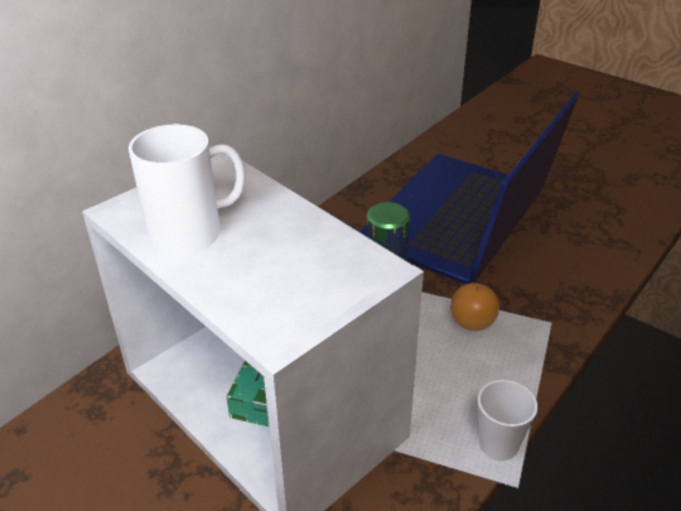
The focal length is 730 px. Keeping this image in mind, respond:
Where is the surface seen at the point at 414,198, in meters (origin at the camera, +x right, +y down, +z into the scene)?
(0.135, -0.104, 1.330)

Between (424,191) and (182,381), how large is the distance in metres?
0.590

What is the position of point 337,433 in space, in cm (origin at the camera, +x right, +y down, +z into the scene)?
(-0.3, 19.2, 79.1)

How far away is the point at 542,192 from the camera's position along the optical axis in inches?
53.69

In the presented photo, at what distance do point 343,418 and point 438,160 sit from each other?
763 millimetres

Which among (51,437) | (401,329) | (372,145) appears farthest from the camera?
(372,145)

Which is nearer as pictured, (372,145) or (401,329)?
(401,329)

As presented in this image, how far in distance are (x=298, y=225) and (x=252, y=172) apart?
12.8 centimetres

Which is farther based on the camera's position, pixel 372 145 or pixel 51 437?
pixel 372 145

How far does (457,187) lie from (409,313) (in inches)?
24.55

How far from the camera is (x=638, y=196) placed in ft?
4.435

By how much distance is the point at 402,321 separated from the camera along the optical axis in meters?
0.779

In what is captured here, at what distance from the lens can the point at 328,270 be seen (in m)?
0.764

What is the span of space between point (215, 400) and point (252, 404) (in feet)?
0.260

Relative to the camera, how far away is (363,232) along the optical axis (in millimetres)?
1251

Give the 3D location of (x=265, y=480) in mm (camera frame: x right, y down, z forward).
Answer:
(-89, 267, 873)

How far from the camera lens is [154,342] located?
101.3 cm

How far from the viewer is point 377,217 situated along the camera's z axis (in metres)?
1.099

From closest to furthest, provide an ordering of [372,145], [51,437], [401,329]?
[401,329]
[51,437]
[372,145]

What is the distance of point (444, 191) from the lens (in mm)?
1348

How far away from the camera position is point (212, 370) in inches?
39.68

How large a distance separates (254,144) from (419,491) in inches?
32.14
